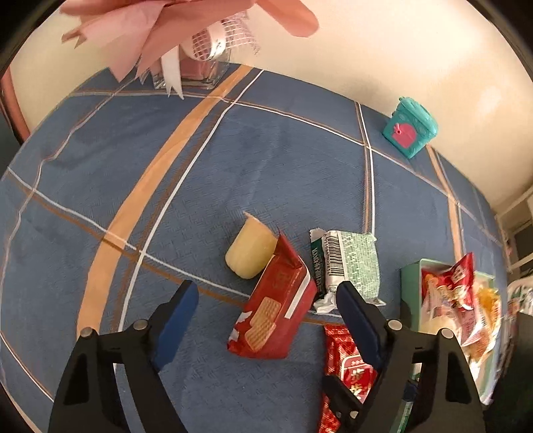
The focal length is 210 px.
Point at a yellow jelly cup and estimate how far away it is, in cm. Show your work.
Pixel: (252, 250)
Edge pixels: (239, 277), (262, 222)
Span in pixels = sqrt((262 - 239)**2 + (277 - 222)**2) = 60 px
Real span ~ 4.2 cm
Distance from the camera = focal length * real span / span in pixels = 210 * 4.2 / 60 = 14.7 cm
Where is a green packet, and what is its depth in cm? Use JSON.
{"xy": [350, 266], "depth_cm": 14.7}
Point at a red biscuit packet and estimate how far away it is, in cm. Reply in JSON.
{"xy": [276, 313], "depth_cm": 10.6}
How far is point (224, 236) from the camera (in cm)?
16.4
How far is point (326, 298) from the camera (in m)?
0.139
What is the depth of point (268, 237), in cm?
13.0
